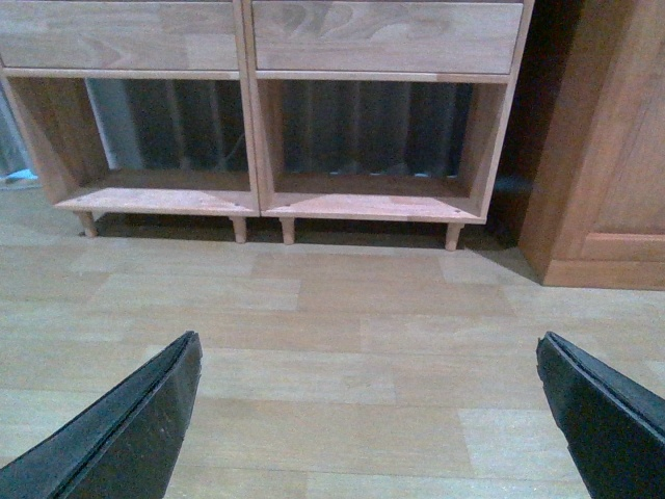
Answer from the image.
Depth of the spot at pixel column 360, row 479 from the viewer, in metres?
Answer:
0.615 m
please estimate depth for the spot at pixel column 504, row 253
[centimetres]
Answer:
116.1 cm
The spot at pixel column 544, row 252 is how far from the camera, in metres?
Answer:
1.018 m
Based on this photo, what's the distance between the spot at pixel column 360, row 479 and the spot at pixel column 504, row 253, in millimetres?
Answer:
781 mm
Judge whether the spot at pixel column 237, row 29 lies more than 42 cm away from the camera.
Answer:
Yes
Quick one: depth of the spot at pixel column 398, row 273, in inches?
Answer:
42.3 in
